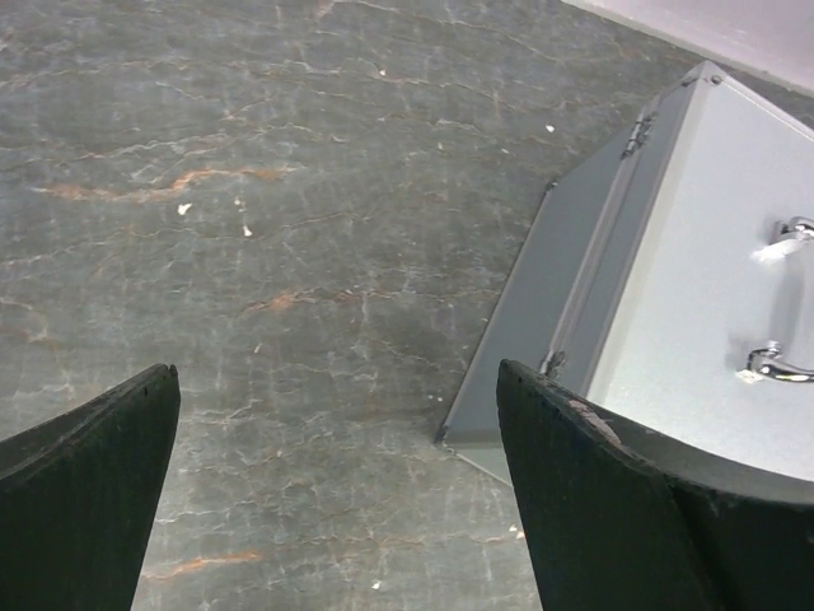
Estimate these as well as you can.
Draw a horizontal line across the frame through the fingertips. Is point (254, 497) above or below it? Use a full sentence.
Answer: Point (254, 497) appears below the fingertips in the frame.
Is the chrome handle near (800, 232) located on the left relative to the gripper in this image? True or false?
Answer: false
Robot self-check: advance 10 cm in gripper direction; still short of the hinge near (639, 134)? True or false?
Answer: true
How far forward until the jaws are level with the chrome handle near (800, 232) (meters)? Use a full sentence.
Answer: The fingertips would draw even with the chrome handle near (800, 232) after a forward move of 0.132 m.
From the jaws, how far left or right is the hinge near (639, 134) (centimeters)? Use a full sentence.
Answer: The left-right offset of the hinge near (639, 134) with respect to the end effector is 19.0 cm to the right.
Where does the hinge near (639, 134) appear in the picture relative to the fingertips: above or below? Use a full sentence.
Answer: In the picture, the hinge near (639, 134) is above the fingertips.
